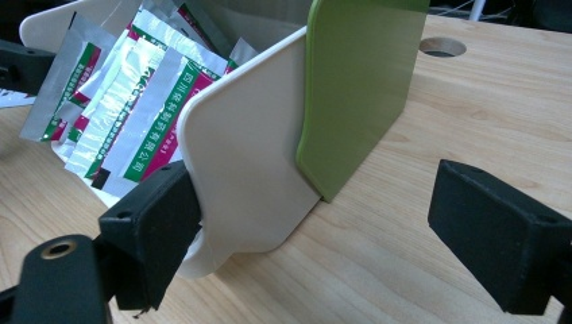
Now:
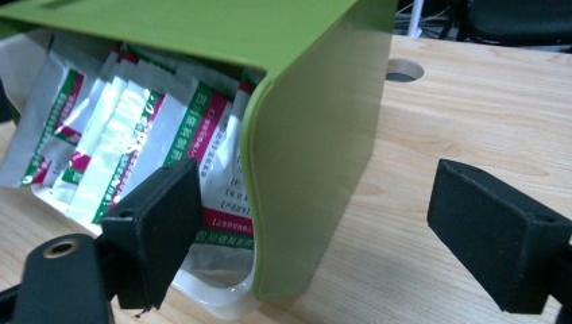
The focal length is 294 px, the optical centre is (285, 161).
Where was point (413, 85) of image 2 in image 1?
[453, 60]
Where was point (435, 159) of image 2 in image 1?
[461, 121]
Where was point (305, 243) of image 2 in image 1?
[337, 148]
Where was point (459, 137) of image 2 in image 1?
[489, 105]
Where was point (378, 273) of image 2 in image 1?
[395, 197]
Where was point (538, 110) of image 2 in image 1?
out of view
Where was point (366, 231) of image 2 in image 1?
[389, 167]
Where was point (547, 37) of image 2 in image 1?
out of view
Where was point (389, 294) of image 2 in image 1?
[401, 212]
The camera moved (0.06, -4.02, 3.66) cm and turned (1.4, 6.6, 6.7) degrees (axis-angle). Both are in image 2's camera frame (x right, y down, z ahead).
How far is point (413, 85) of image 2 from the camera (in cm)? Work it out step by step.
Same point in image 1: (453, 60)
Lens distortion: small
Corrected for the turn = (453, 60) rotated by (-1.4, -6.6, -6.7) degrees = (398, 57)
Parallax in y = 57 - 85 = -28 px
Pixels from centre = 57 - 161 = -104 px
Depth = (focal length · move down - pixels from centre · move ahead) / parallax = (294 · (-4.02) - (-104) · 3.66) / (-28) = (-1181.88 - (-380.64)) / (-28) = -801.24 / (-28) = 28.6 cm
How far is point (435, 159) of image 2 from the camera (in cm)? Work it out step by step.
Same point in image 1: (461, 121)
Lens distortion: small
Corrected for the turn = (461, 121) rotated by (-1.4, -6.6, -6.7) degrees = (412, 113)
Parallax in y = 113 - 159 = -46 px
Pixels from centre = 113 - 161 = -48 px
Depth = (focal length · move down - pixels from centre · move ahead) / parallax = (294 · (-4.02) - (-48) · 3.66) / (-46) = (-1181.88 - (-175.68)) / (-46) = -1006.2 / (-46) = 21.9 cm
